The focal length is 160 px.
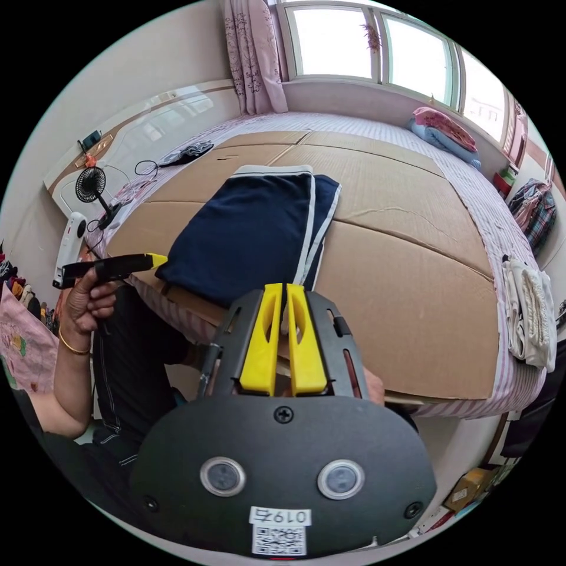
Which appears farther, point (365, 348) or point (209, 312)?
point (209, 312)

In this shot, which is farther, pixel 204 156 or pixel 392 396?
pixel 204 156

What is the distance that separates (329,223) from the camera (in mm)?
278

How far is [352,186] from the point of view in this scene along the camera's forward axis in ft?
1.188

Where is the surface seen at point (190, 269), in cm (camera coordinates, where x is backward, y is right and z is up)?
(-27.0, -16.6, 3.3)

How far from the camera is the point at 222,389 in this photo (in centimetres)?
5.5

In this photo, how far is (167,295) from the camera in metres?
0.286

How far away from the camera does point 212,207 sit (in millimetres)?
334

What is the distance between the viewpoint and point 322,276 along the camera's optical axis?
252 mm

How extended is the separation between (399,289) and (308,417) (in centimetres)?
25.5

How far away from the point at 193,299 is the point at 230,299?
91 millimetres

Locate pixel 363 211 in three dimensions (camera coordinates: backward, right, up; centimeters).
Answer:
(-30.9, 17.2, 16.1)

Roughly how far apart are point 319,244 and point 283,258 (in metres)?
0.066

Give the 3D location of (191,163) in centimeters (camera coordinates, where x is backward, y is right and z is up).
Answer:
(-65.4, -48.7, 65.8)

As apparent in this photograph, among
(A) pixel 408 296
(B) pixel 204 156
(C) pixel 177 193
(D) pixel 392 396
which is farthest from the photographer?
(B) pixel 204 156

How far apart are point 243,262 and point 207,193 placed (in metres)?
0.340

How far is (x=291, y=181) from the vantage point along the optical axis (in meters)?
0.321

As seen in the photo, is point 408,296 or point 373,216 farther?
point 373,216

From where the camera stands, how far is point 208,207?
0.337m

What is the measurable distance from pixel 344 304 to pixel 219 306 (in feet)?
0.635

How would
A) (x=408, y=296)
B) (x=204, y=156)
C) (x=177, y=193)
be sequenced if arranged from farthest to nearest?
1. (x=204, y=156)
2. (x=177, y=193)
3. (x=408, y=296)

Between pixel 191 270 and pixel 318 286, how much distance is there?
21.9 cm

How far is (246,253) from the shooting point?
10.57 inches
